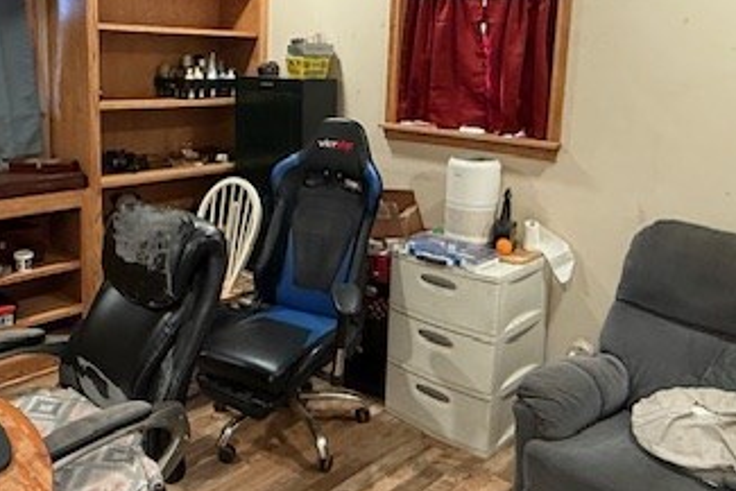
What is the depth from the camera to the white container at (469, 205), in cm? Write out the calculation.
Edges: (473, 158), (473, 242)
Actual size across the line of sight ~ 37.6 cm
Size in the image = 242 - 158 = 84 px
Focal length ~ 690 px
Depth = focal length * actual size / size in the image = 690 * 37.6 / 84 = 308.9 cm
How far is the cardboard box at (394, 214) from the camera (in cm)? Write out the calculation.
Edges: (373, 226), (424, 226)
Actual size across the line of sight ~ 24.7 cm
Size in the image = 424 - 373 = 51 px
Depth = focal length * actual size / size in the image = 690 * 24.7 / 51 = 334.2 cm
